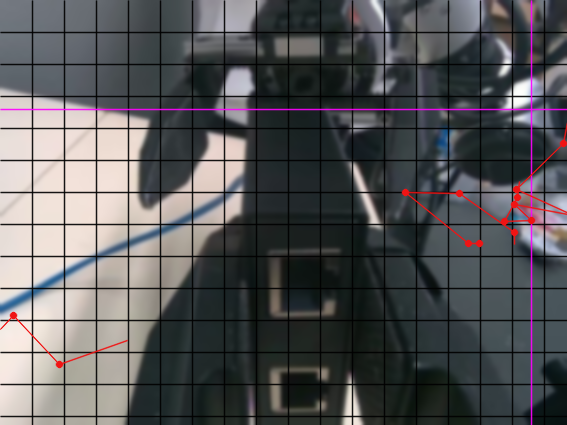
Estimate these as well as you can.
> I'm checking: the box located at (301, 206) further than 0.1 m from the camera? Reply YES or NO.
NO
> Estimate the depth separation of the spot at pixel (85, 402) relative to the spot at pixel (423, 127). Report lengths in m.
0.108 m
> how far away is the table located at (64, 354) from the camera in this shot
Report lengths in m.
0.275 m
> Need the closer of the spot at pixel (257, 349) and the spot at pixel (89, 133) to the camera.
The spot at pixel (257, 349)
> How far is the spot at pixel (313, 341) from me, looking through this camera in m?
0.080 m
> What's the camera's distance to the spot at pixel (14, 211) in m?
0.380 m
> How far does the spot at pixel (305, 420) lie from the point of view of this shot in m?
0.091 m
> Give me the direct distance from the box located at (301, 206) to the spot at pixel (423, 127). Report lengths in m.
0.089 m
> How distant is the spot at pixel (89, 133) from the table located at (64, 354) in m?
0.360 m
